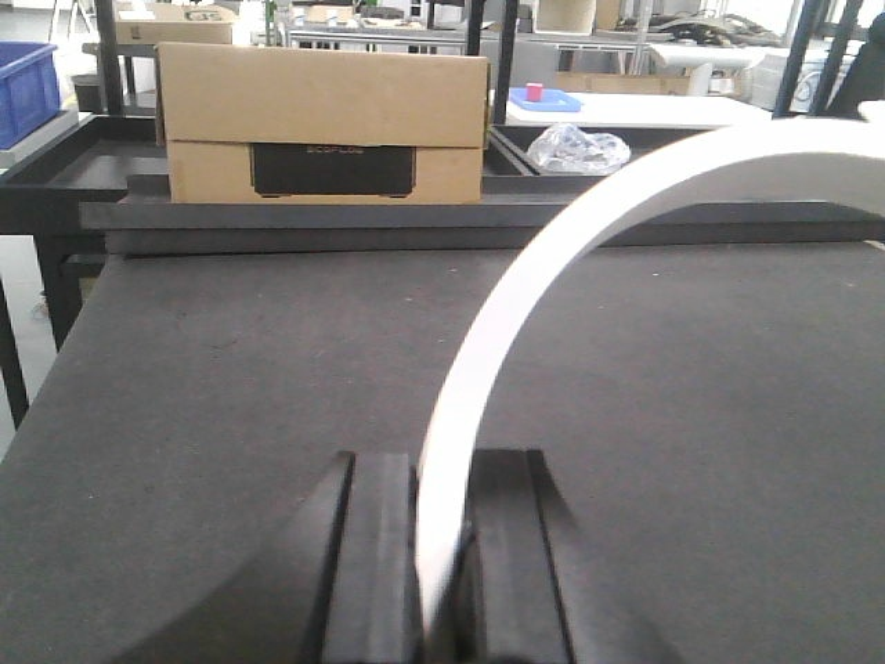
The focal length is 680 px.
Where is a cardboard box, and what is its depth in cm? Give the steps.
Location: (268, 125)
Opposite edges: (164, 122), (483, 132)
Apparent size = sqrt((483 - 164)^2 + (132 - 122)^2) = 319 px
Physical size: about 46.2 cm
Distance = focal length * physical size / apparent size = 680 * 46.2 / 319 = 98.5 cm
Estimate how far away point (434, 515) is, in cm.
9.3
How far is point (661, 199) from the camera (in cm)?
11.4
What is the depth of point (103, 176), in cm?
155.6
